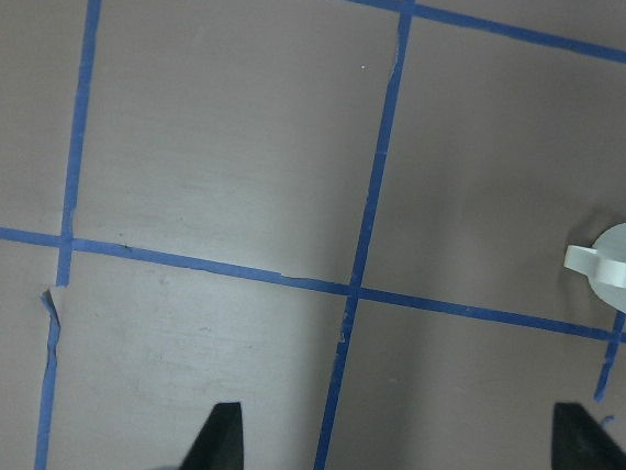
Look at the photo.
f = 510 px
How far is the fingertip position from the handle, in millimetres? 274 mm
